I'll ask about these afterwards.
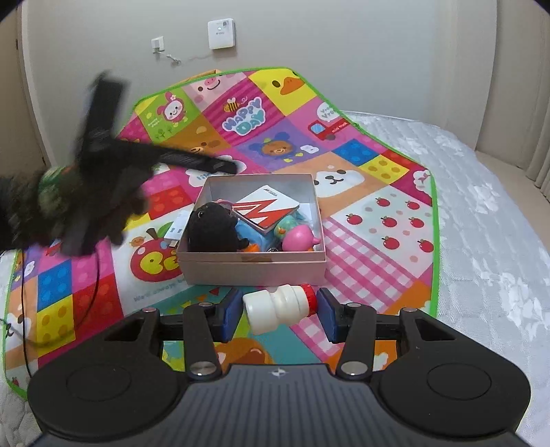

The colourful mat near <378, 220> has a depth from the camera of 45.0 cm.
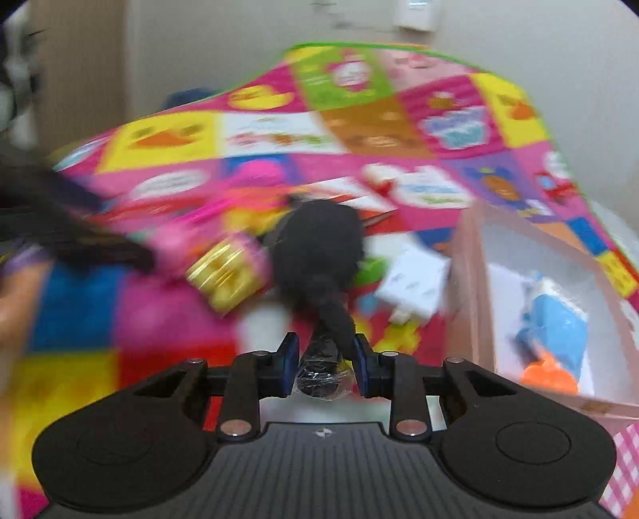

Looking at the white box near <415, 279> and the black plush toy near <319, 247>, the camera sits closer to the black plush toy.
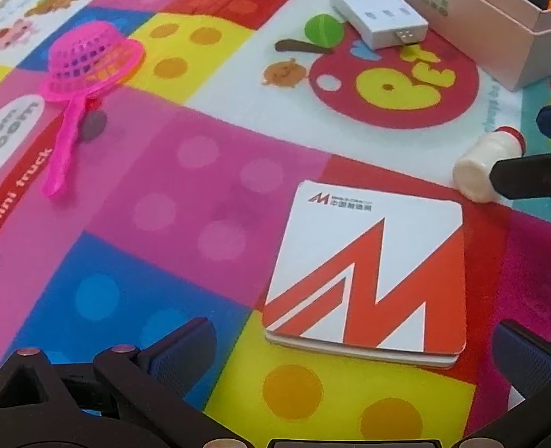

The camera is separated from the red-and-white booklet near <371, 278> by 17.8 cm.
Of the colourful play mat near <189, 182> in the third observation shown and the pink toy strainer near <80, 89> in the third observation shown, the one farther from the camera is the pink toy strainer.
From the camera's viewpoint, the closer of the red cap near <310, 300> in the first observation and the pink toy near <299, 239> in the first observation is the red cap.
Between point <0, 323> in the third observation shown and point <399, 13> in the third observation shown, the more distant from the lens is point <399, 13> in the third observation shown.
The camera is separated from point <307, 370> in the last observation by 16.8 cm.
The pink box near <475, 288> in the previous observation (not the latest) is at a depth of 19.0 cm.
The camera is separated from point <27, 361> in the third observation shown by 8.7 cm.
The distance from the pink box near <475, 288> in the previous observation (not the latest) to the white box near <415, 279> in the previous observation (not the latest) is 5.8 cm.
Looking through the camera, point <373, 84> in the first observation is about 105.1 cm away.
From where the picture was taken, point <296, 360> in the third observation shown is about 17.1 cm away.
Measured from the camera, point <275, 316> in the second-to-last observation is 21.3 cm away.
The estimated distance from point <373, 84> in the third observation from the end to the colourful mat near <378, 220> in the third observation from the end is 96.7 cm.
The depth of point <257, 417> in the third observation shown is 15.9 cm.
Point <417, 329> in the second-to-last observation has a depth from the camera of 22.4 cm.
